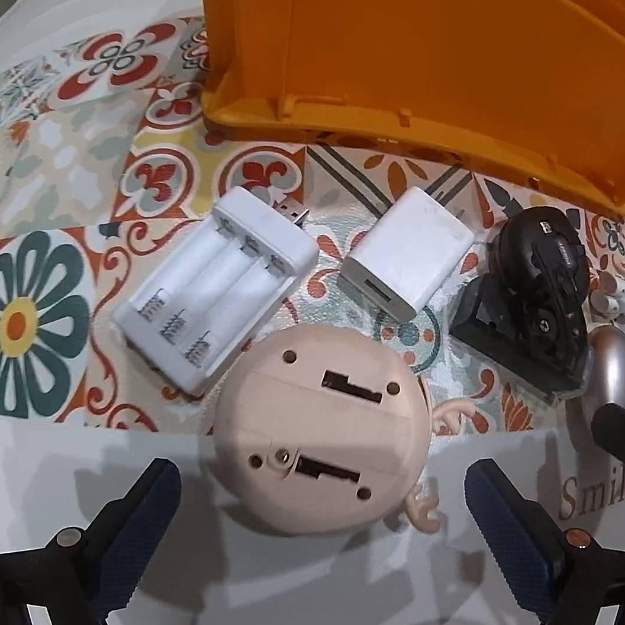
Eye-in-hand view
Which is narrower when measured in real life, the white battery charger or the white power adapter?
The white power adapter

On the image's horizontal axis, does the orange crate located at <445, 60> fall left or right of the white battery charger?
Right

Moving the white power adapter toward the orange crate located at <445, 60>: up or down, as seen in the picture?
Up

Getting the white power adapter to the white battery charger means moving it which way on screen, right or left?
Left

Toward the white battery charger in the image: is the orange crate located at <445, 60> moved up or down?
Down

